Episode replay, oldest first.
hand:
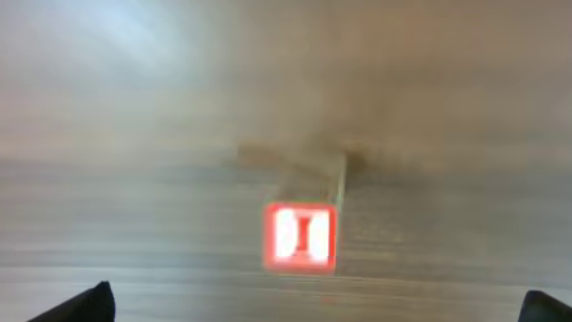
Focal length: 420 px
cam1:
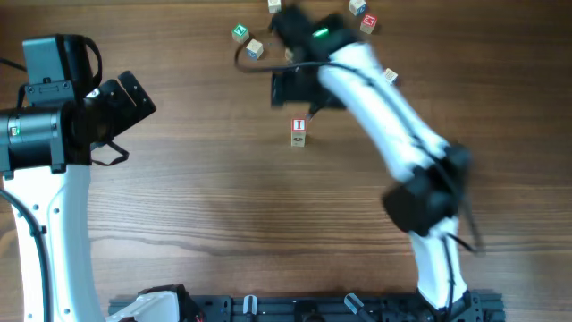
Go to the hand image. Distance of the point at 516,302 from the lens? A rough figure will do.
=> 27 centimeters
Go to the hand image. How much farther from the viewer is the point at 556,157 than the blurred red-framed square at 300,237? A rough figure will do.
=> 5 centimeters
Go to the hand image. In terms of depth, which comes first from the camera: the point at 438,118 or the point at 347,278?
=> The point at 438,118
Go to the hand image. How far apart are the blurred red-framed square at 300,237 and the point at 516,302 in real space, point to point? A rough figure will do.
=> 18 centimeters
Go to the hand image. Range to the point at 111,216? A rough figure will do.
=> 31 centimeters
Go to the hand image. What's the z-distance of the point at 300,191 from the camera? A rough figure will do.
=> 28 centimeters
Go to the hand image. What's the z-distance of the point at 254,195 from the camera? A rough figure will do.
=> 29 centimeters
